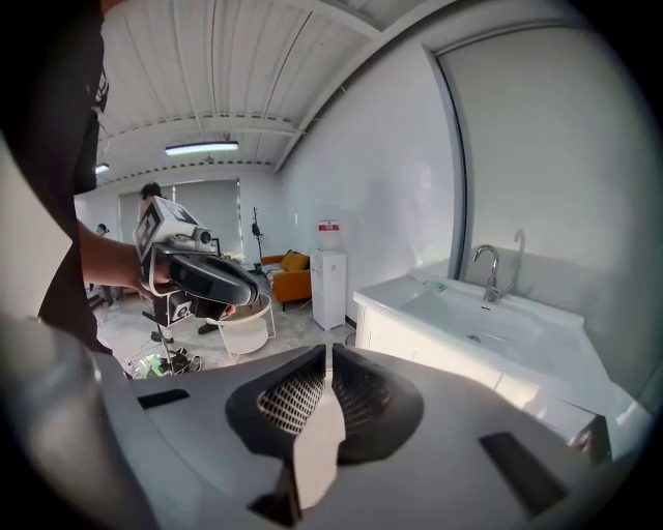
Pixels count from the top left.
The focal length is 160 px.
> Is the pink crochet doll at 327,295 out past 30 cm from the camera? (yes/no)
I don't see a pink crochet doll.
> From where this photo was taken, how far away is point 422,238? Answer in a sentence.
The camera is 87 cm from point 422,238.
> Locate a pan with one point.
There isn't a pan in this view.
> Camera distance of the vanity at 434,341? Answer in a sentence.
The depth is 41 cm.
